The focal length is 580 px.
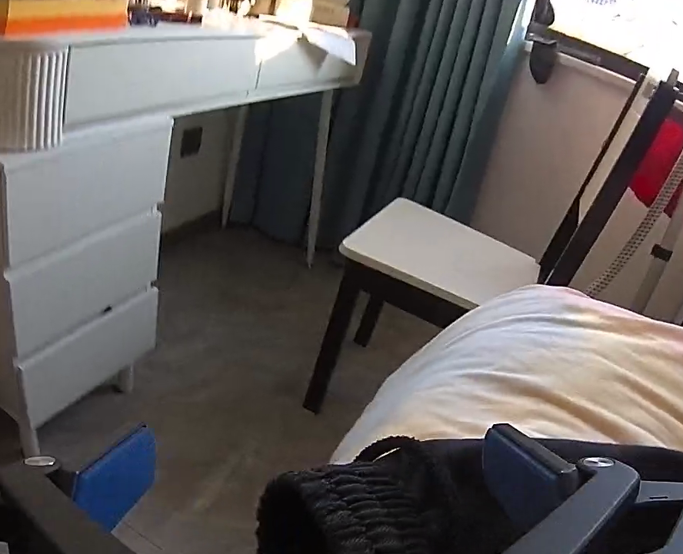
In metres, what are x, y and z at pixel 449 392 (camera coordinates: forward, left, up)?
(0.467, -0.090, -0.095)

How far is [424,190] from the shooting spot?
176.3 cm

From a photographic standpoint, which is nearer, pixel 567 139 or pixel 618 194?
pixel 618 194

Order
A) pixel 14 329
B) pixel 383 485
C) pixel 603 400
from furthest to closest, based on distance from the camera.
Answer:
pixel 14 329 → pixel 603 400 → pixel 383 485

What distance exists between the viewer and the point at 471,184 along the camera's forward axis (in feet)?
5.660

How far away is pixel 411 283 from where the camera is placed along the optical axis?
43.52 inches

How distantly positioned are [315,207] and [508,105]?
0.685 metres

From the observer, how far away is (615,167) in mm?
870

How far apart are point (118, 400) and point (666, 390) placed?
3.608 feet

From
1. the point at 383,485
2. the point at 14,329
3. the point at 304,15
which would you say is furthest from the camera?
the point at 304,15

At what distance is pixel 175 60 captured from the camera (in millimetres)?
911

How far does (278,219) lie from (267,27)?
0.889 m

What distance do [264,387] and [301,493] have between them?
1141mm

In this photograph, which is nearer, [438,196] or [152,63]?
[152,63]

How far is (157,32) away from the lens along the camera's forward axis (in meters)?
0.848

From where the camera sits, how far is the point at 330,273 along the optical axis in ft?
6.249

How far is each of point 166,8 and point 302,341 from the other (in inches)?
36.35

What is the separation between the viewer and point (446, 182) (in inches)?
67.90

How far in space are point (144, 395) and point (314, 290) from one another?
0.702m

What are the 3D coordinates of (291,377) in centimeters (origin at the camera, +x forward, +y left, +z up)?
(142.2, 12.5, -25.1)

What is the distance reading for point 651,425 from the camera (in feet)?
1.375

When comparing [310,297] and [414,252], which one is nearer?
[414,252]

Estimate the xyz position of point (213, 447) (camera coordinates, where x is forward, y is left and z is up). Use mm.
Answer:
(1169, 271, -363)
